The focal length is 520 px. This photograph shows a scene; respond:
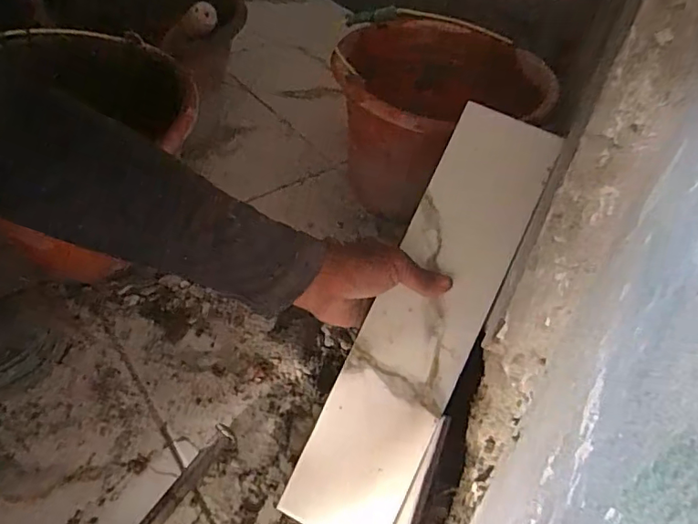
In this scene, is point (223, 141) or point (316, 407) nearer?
point (316, 407)

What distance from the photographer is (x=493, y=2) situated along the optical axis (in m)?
1.52

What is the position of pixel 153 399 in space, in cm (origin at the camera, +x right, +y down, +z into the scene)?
(-19.6, 13.8, 51.3)

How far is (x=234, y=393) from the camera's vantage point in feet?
1.74

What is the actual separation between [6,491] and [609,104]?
559 mm

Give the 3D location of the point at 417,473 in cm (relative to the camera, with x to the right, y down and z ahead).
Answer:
(5.4, 17.3, 44.4)

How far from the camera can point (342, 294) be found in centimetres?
42.1

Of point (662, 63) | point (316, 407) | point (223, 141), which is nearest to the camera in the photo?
point (662, 63)

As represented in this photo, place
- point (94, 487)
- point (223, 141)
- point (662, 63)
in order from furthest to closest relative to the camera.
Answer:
1. point (223, 141)
2. point (94, 487)
3. point (662, 63)

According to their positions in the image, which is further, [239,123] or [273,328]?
[239,123]

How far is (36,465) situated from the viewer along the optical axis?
45.5cm

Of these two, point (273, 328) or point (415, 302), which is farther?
point (273, 328)

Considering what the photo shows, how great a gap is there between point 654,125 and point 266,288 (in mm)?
278

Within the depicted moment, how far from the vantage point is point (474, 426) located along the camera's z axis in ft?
1.40

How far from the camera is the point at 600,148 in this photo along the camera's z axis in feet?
1.14

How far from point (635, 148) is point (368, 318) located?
0.768 ft

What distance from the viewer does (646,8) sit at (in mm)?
345

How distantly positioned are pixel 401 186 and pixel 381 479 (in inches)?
13.62

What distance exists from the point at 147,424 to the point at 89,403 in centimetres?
6.4

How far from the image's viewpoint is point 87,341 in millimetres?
541

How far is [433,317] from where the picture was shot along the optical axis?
0.46 meters

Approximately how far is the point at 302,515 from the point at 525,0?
145.1 centimetres

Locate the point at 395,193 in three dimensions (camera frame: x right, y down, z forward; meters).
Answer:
(0.057, -0.087, 0.666)
